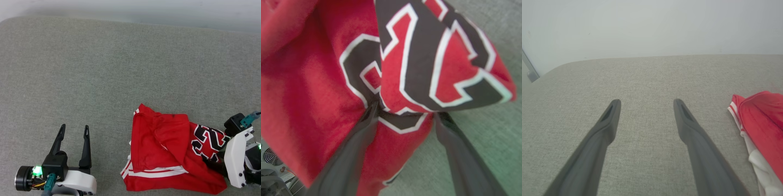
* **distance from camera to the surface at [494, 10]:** 5.7 cm
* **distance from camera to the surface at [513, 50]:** 5.6 cm
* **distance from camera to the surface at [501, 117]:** 6.3 cm
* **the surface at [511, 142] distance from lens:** 6.2 cm
